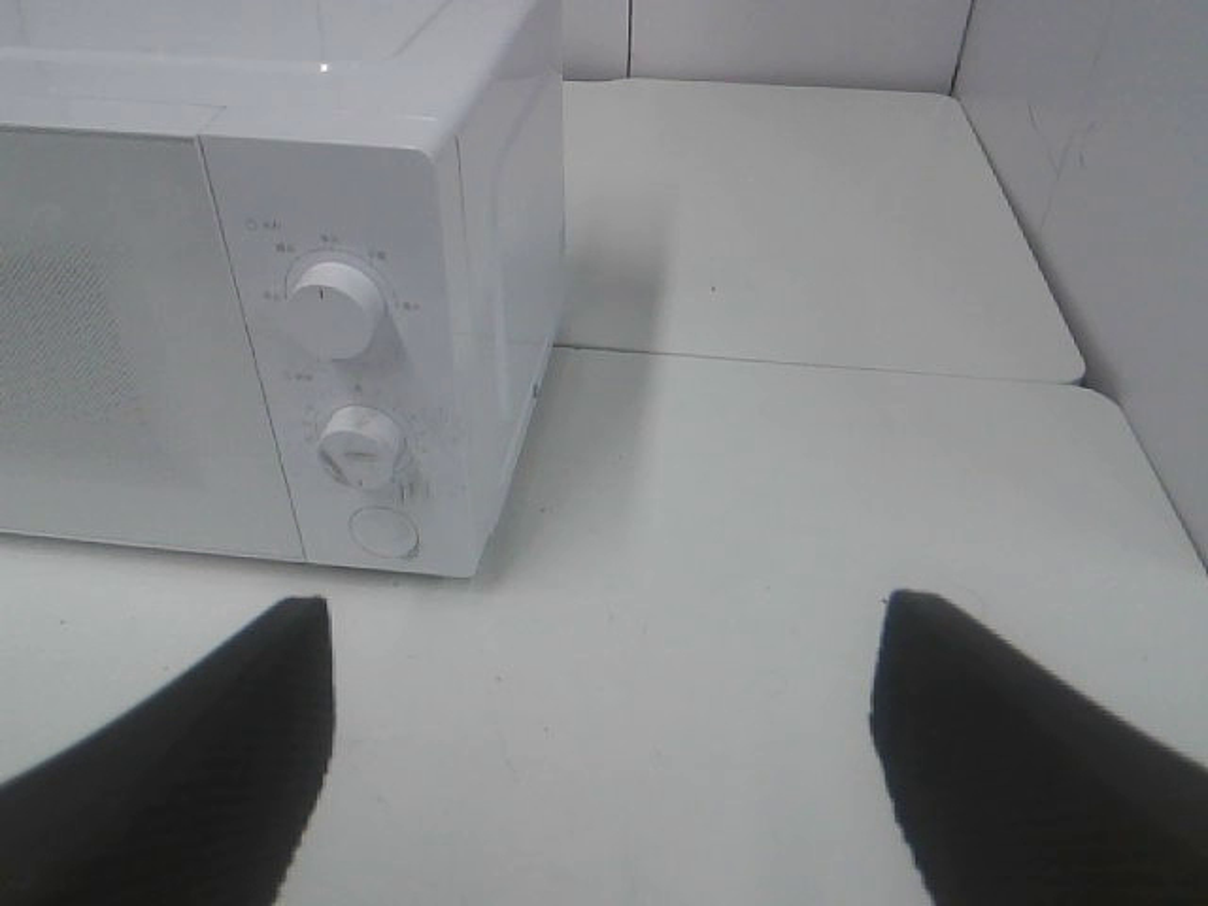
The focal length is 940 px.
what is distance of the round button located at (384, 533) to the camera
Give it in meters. 0.483
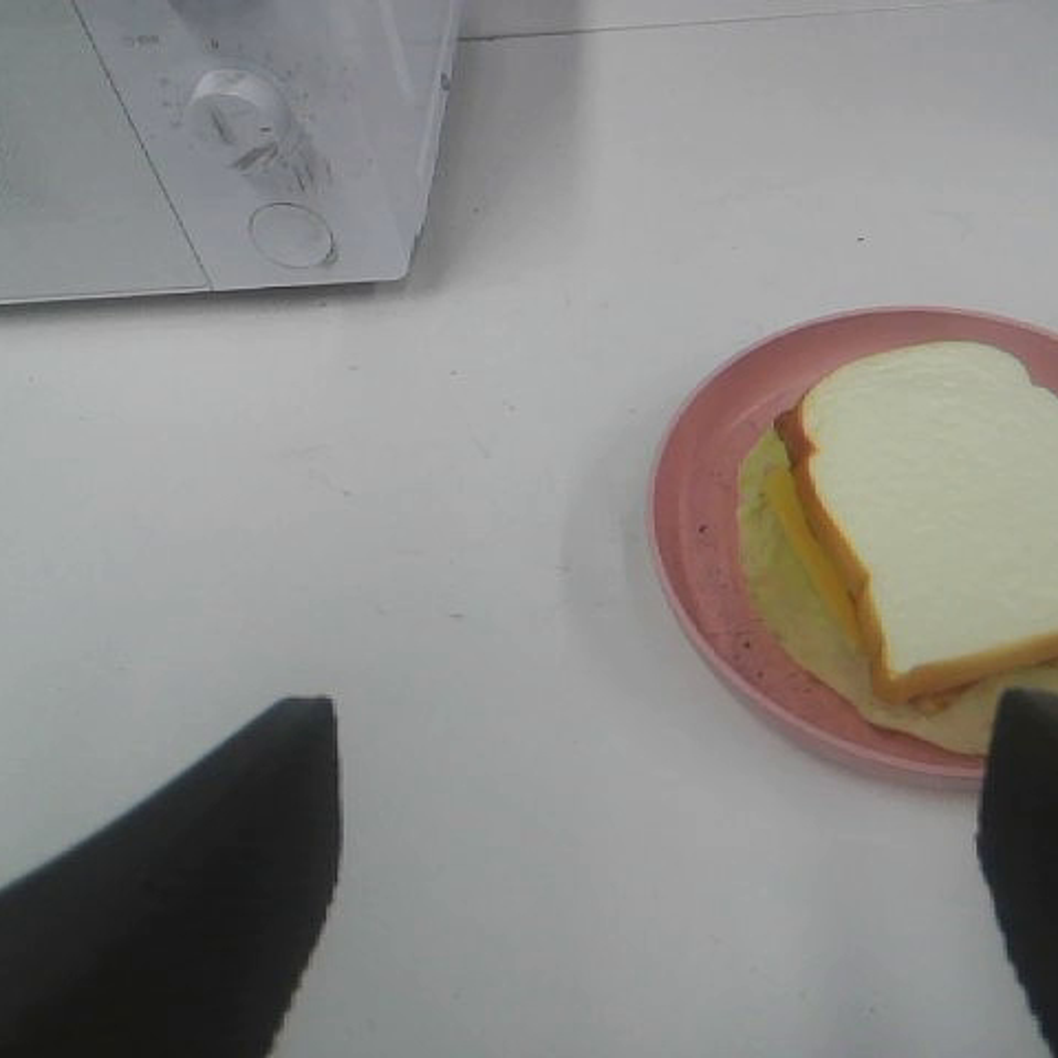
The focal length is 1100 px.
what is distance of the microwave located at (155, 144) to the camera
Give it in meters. 0.464
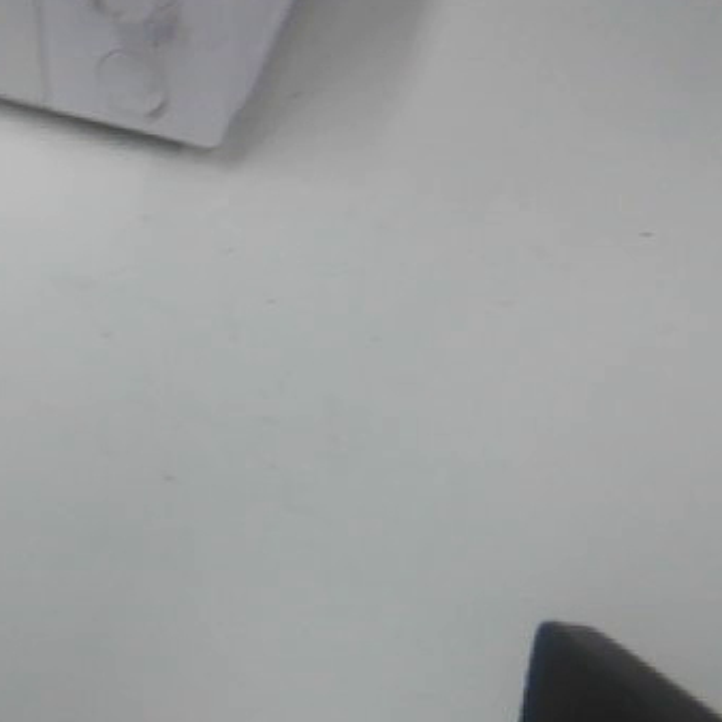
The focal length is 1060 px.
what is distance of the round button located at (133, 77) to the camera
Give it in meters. 0.515
